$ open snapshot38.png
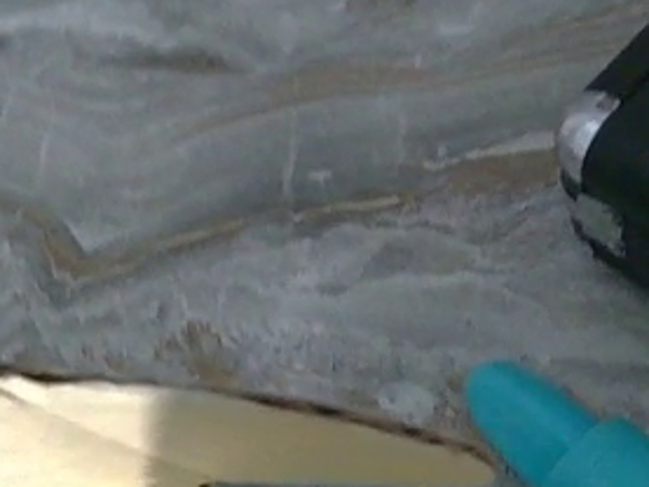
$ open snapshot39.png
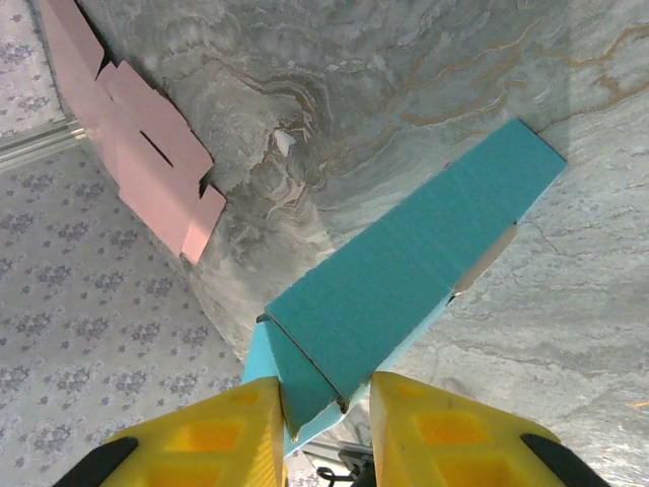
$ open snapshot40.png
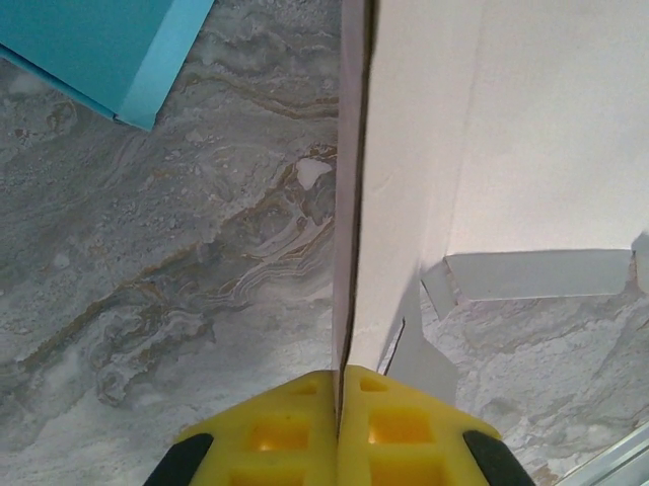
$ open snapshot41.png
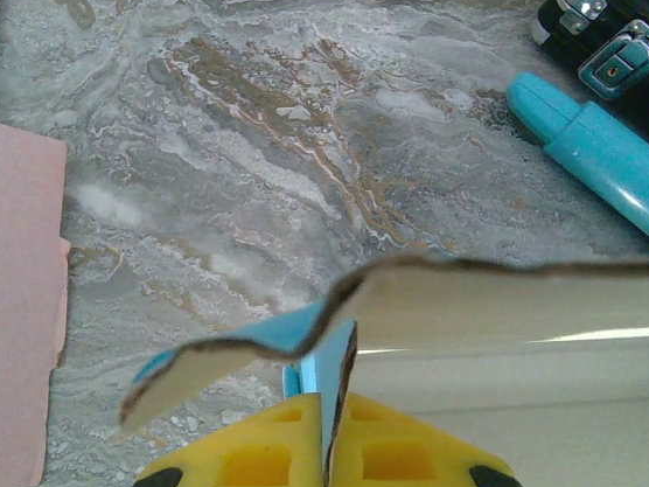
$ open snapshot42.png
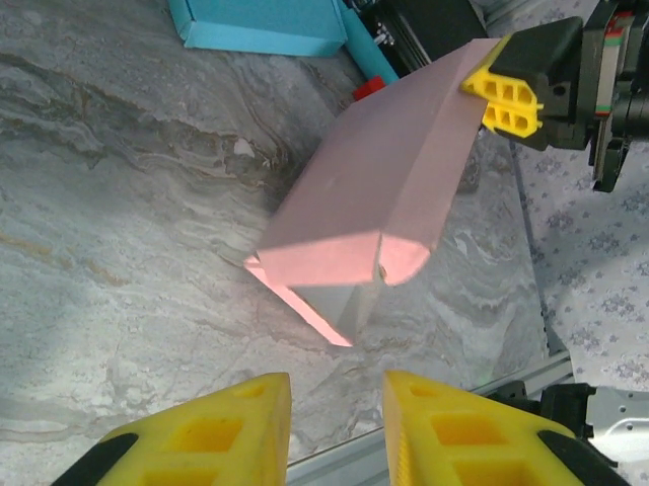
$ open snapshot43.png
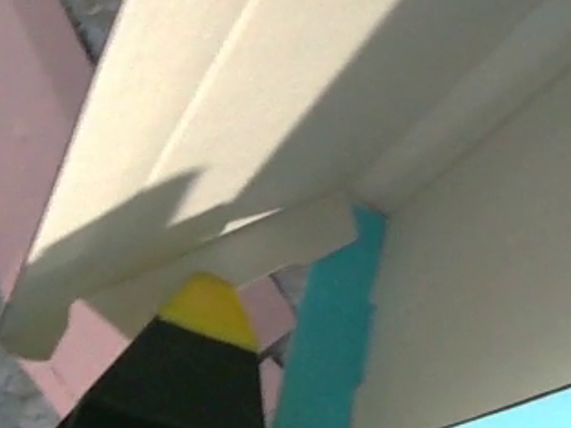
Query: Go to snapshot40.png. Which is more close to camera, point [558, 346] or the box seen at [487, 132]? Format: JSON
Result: {"estimate": "box seen at [487, 132]"}
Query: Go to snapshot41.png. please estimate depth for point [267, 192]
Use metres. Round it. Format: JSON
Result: {"estimate_m": 0.21}
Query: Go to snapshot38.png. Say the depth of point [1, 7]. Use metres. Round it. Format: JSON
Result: {"estimate_m": 0.42}
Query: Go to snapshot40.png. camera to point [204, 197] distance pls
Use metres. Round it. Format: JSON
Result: {"estimate_m": 0.26}
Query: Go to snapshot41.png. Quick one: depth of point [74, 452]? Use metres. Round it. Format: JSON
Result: {"estimate_m": 0.16}
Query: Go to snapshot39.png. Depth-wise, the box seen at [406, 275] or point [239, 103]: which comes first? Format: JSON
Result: {"estimate": "box seen at [406, 275]"}
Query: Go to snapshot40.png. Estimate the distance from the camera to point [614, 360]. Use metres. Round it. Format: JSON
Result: {"estimate_m": 0.27}
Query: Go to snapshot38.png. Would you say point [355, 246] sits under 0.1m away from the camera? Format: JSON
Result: {"estimate": false}
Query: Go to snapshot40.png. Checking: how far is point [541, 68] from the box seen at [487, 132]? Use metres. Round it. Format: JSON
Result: {"estimate_m": 0.04}
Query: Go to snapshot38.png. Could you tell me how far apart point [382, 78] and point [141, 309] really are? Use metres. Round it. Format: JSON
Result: {"estimate_m": 0.12}
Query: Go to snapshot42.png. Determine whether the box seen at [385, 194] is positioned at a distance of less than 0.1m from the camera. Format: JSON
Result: {"estimate": false}
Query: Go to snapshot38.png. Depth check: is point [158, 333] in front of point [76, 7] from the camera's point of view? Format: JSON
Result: {"estimate": true}
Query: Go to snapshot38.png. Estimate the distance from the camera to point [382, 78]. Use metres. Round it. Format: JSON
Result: {"estimate_m": 0.33}
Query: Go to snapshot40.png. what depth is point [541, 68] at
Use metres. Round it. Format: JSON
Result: {"estimate_m": 0.21}
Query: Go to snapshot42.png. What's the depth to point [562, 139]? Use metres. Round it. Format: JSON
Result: {"estimate_m": 0.22}
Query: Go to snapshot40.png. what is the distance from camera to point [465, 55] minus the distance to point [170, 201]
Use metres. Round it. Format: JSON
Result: {"estimate_m": -0.05}
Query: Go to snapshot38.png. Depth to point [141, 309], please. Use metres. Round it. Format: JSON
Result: {"estimate_m": 0.31}
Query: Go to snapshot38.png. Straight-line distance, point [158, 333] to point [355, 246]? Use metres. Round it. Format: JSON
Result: {"estimate_m": 0.07}
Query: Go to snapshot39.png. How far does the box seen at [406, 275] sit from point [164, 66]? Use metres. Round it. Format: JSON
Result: {"estimate_m": 0.33}
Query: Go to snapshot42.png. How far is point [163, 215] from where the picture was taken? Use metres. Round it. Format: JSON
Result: {"estimate_m": 0.32}
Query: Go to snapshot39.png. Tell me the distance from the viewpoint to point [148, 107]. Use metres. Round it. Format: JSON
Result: {"estimate_m": 0.37}
